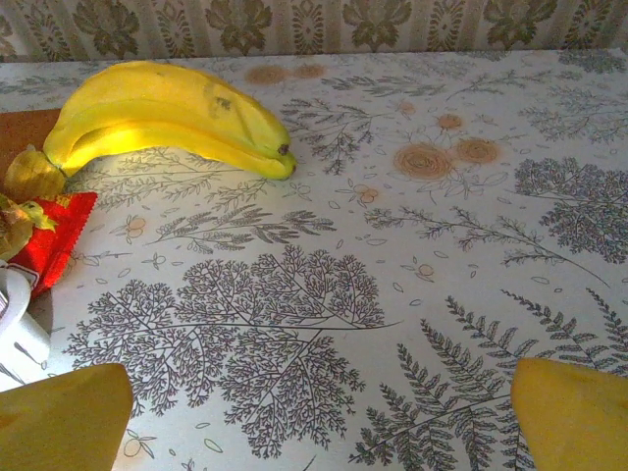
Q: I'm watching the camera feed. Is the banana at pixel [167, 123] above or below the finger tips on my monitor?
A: above
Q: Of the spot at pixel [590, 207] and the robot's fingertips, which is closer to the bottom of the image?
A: the robot's fingertips
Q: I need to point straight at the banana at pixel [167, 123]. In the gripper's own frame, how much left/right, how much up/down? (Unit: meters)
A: left 0.097 meters and up 0.033 meters
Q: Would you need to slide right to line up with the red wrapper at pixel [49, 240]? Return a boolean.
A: false
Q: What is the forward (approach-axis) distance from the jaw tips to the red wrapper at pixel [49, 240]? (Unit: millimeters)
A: 113 millimeters
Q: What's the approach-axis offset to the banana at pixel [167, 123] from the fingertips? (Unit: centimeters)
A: 18.8 centimeters
